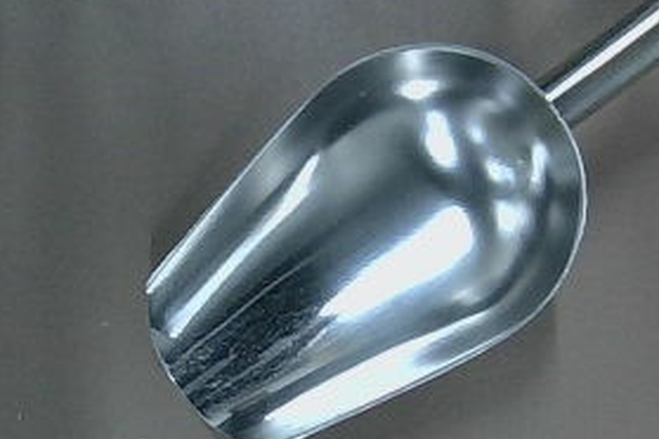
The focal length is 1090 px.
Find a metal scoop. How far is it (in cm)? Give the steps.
Location: (400, 227)
Endpoints: (395, 49), (579, 233)
Apparent span = √((579 - 395)² + (233 - 49)²) = 260 px
Real span ≈ 8.1 cm
Distance = focal length · real span / apparent span = 1090 · 8.1 / 260 = 34.0 cm
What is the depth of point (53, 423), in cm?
37.4
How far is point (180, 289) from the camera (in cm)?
36.4
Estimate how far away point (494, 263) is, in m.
0.349
